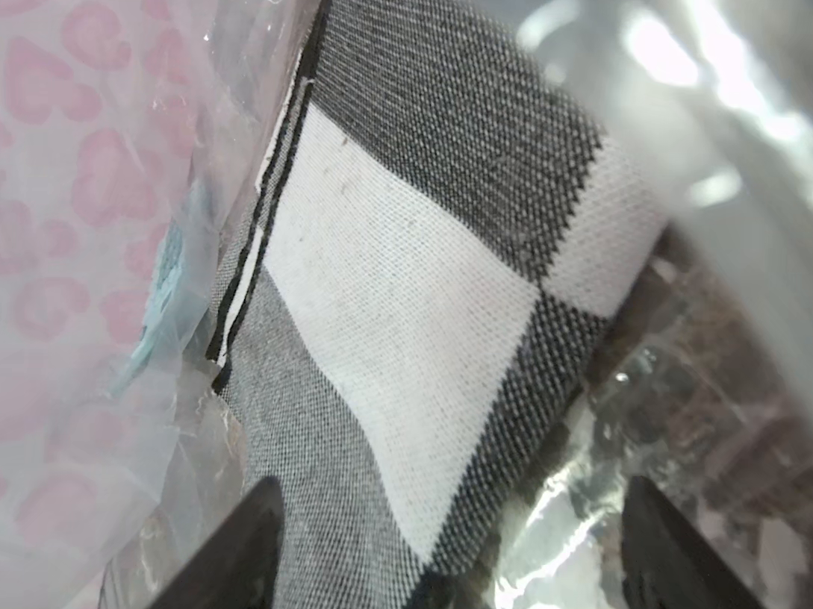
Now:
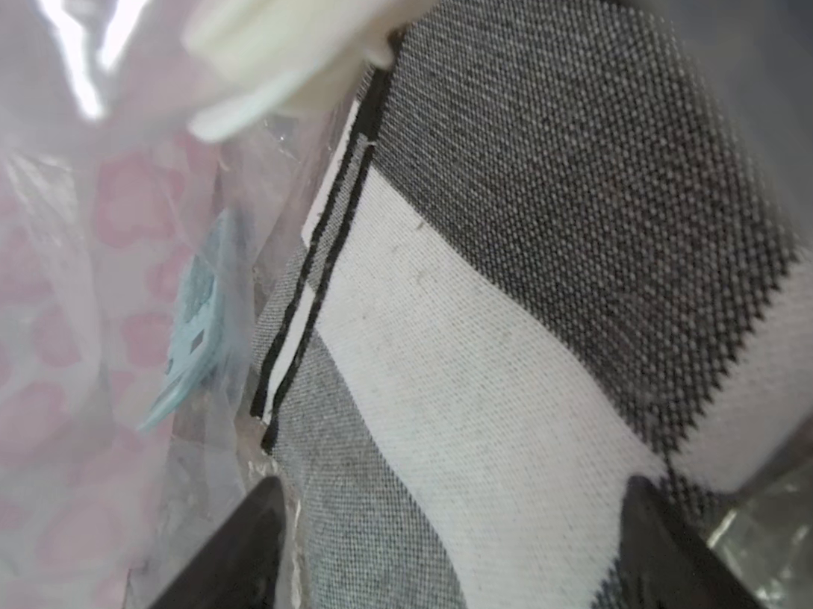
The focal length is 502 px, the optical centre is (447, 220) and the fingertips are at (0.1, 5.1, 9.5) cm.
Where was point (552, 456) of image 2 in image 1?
[448, 316]
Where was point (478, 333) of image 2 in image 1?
[389, 226]
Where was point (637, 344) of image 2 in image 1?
[510, 197]
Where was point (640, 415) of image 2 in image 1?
[517, 254]
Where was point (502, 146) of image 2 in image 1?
[410, 55]
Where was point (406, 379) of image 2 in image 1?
[332, 284]
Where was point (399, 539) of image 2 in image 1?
[325, 433]
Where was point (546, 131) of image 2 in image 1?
[444, 33]
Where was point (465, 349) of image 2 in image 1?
[379, 244]
